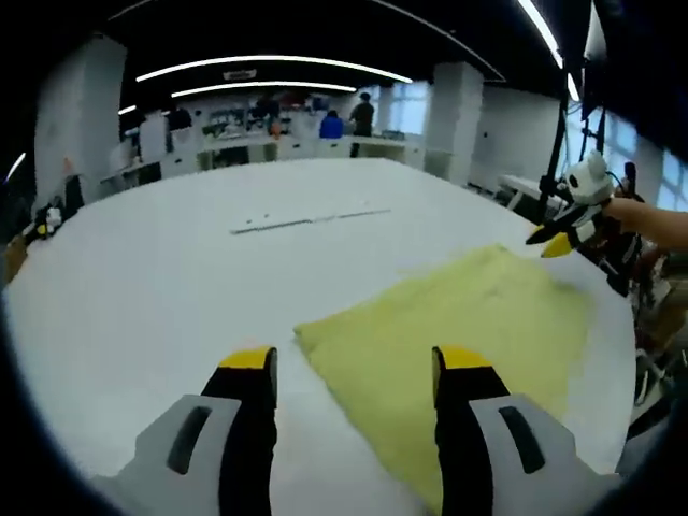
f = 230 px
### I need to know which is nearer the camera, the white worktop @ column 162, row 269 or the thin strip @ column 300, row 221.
The white worktop, it seems.

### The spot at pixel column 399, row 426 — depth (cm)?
I'd say 11.9 cm.

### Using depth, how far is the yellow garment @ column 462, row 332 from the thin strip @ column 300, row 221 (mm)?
About 287 mm.

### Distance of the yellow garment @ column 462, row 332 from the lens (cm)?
19.2 cm or so.

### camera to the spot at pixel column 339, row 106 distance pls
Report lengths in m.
Estimated at 4.822 m.

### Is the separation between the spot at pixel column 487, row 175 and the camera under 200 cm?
nope

